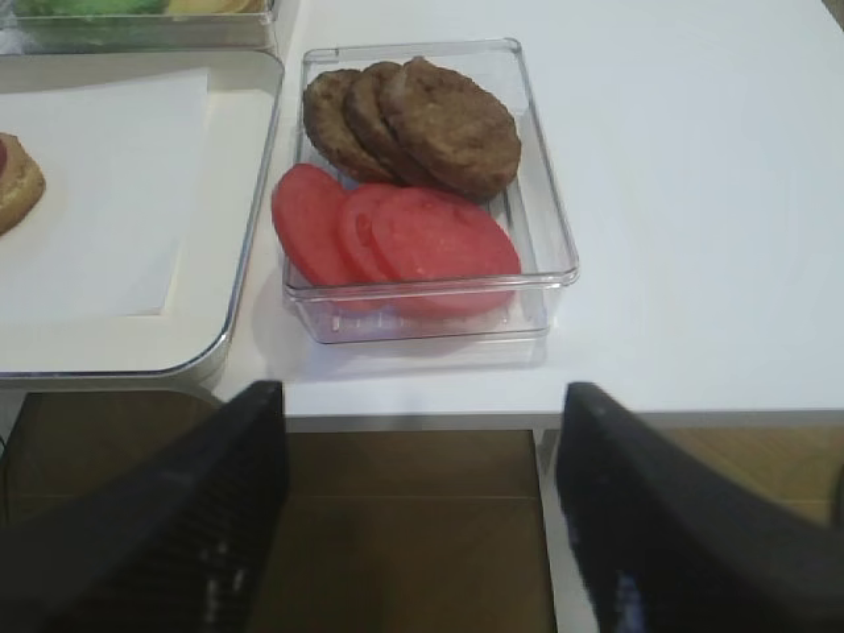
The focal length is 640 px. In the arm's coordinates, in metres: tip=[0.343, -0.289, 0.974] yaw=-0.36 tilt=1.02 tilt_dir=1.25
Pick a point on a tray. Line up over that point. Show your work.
Tray: at (172, 342)
Spot straight below the gripper: (445, 607)
Error right in the image ≈ -0.134 m
Error up in the image ≈ 0.121 m
Image right, in the arm's axes = (cos(yaw), sin(yaw)) = (cos(-0.36), sin(-0.36)) = (0.936, -0.352)
Image up, in the arm's axes = (-sin(yaw), cos(yaw)) = (0.352, 0.936)
Move = error right × image right + error up × image up = -0.134 × (0.936, -0.352) + 0.121 × (0.352, 0.936) = (-0.083, 0.160) m
Target = tip + move = (0.343, -0.289) + (-0.083, 0.160) = (0.260, -0.129) m
Distance to move = √((-0.083)² + 0.160²) = 0.180 m
Lined up before the move (within 0.02 m)? 0.180 ≥ 0.02, so no
